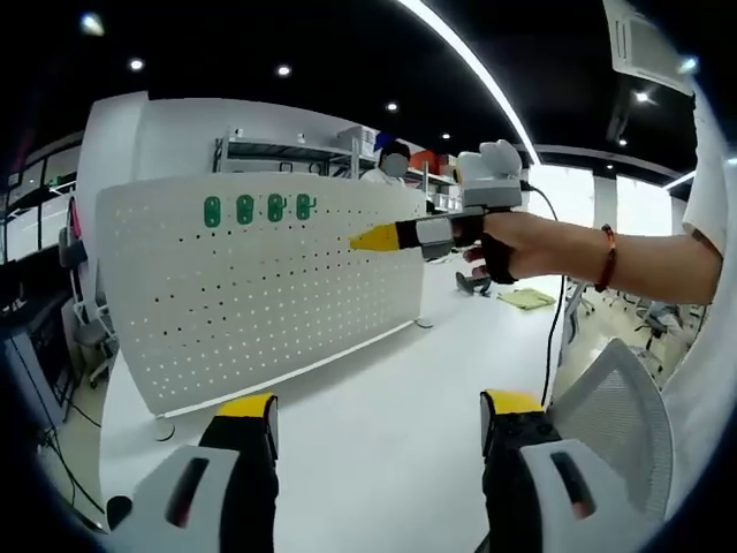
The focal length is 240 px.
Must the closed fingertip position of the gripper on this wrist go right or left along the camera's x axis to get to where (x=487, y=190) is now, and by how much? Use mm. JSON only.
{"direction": "right", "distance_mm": 114}

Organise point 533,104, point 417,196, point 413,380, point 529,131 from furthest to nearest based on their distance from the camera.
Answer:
1. point 529,131
2. point 533,104
3. point 417,196
4. point 413,380

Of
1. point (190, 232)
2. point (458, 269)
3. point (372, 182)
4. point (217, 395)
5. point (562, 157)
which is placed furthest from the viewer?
point (562, 157)

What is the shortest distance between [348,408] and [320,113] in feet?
11.660

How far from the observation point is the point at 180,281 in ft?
0.865

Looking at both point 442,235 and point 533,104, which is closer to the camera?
point 442,235

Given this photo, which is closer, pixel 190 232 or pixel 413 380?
pixel 190 232

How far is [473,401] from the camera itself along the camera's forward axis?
369 mm

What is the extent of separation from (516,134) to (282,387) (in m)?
5.363

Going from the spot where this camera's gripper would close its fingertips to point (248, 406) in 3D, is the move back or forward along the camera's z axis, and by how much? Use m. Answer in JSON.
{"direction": "back", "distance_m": 0.040}

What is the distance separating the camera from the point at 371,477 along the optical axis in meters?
0.233

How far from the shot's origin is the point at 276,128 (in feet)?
7.812

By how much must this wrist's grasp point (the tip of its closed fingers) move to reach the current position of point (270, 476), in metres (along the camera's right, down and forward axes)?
(-0.032, 0.015, -0.068)

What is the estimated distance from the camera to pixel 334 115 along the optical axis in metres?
2.904

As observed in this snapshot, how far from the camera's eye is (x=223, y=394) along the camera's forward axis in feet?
1.096

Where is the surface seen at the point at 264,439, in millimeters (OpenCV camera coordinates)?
(-39, 56, 67)

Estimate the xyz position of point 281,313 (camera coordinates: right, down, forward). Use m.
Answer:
(-0.161, 0.055, 0.398)

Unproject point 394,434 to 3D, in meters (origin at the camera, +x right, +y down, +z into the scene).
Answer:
(0.029, 0.225, 0.308)

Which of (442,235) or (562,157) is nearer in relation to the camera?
(442,235)

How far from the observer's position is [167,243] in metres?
0.240

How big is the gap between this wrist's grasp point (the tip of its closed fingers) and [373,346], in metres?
0.459

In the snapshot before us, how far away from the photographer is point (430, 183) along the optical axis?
4.326 meters

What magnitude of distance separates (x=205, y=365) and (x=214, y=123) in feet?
9.274

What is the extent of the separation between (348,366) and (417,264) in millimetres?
331

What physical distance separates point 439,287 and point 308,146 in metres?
2.104

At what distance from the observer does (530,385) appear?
38.8 centimetres

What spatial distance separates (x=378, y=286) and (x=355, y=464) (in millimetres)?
385
